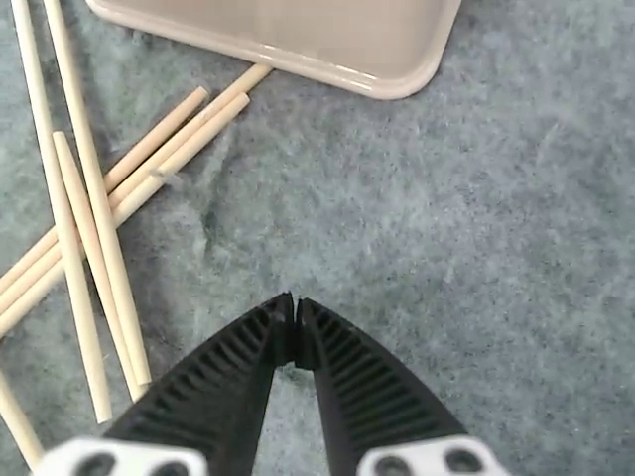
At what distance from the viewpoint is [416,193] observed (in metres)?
0.160

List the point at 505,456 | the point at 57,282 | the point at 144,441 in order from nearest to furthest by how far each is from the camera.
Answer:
the point at 144,441 < the point at 505,456 < the point at 57,282

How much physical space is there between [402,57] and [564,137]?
0.065 metres

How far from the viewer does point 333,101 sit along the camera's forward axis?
17.0 centimetres

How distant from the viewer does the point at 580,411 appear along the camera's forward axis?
5.60 inches

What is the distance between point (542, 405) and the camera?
0.144 m

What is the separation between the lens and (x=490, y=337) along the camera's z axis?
0.488 feet

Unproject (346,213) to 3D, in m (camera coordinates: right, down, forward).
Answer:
(0.007, -0.009, 0.161)

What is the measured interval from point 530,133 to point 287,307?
107mm

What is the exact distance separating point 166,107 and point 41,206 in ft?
0.199

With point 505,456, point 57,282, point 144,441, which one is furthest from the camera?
point 57,282

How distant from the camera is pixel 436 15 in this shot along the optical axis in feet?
0.481

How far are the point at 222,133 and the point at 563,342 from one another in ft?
0.461

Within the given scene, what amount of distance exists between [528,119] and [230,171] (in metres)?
0.110

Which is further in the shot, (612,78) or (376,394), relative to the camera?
(612,78)

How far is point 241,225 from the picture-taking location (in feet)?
0.535

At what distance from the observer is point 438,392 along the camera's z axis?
0.148 metres

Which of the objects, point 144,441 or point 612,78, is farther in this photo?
point 612,78

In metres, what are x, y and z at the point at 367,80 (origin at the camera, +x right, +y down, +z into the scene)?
(0.014, -0.058, 0.164)

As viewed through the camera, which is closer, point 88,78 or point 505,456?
point 505,456

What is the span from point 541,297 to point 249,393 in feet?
0.342

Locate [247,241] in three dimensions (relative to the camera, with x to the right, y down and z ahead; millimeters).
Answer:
(-29, 1, 162)

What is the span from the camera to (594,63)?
0.164 meters
